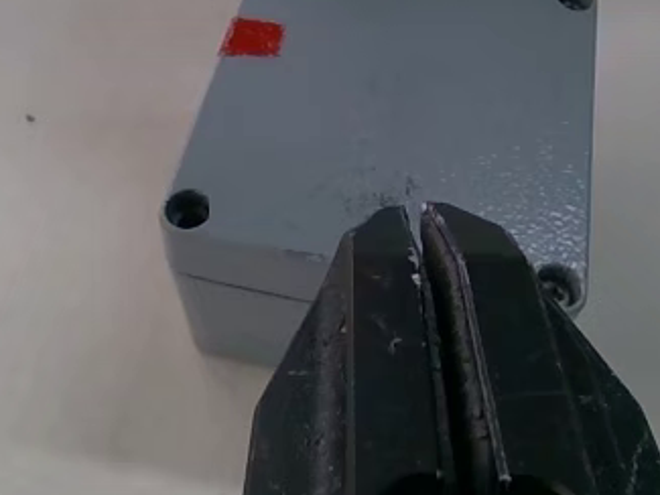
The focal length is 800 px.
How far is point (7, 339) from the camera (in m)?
0.170
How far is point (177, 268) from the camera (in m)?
0.141
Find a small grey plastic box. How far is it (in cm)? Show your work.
Position in the image: (427, 78)
Opposite edges: (188, 145), (590, 159)
Size in pixels = sqrt((590 - 188)^2 + (159 - 145)^2) = 402 px
True size: about 6.9 cm
Distance from the camera = focal length * true size / size in pixels = 800 * 6.9 / 402 = 13.7 cm
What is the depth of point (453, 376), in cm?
6.9
